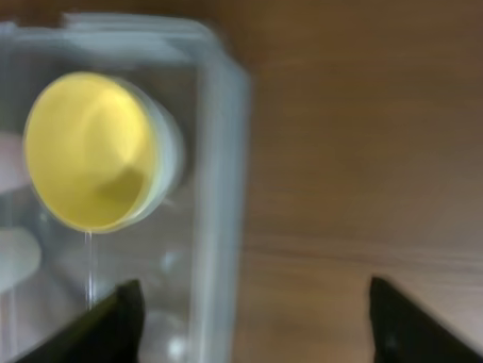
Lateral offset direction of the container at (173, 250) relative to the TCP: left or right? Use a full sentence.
Measured against the claw, the container at (173, 250) lies left.
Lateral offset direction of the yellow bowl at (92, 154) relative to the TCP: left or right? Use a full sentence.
Measured against the claw, the yellow bowl at (92, 154) lies left.
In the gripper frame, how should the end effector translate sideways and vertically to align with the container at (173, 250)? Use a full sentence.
The alignment correction needed for the container at (173, 250) in the gripper's own frame is 2.9 inches to the left and 5.4 inches down.
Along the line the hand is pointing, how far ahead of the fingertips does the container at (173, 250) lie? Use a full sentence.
The container at (173, 250) lies ahead of the gripper tips, along the gripper axis, by 7.8 inches.
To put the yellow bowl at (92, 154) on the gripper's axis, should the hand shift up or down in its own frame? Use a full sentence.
In the tool frame, pointing straight at the yellow bowl at (92, 154) requires the gripper to move down.
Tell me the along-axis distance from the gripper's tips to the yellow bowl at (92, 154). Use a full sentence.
Measured along the approach axis, the fingertips are short of the yellow bowl at (92, 154) by 7.6 inches.
